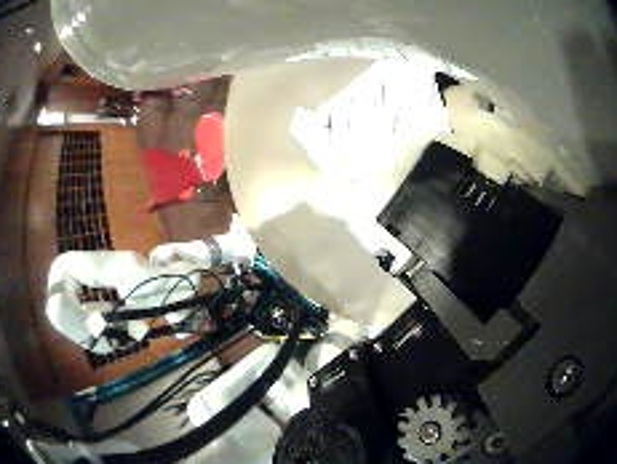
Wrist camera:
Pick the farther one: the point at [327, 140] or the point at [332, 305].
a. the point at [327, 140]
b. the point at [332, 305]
b
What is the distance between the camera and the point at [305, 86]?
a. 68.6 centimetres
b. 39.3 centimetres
b
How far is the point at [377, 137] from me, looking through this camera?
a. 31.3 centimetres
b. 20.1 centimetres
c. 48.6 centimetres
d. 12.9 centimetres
a
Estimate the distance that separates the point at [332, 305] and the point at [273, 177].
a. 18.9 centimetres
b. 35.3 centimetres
b
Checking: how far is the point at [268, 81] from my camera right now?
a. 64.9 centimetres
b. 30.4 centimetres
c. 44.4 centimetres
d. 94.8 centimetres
c
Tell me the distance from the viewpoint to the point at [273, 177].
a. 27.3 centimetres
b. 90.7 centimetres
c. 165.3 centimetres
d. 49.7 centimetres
d
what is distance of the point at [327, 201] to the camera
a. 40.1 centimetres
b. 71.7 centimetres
a
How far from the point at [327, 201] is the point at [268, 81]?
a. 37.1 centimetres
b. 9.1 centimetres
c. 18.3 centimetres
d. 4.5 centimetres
a
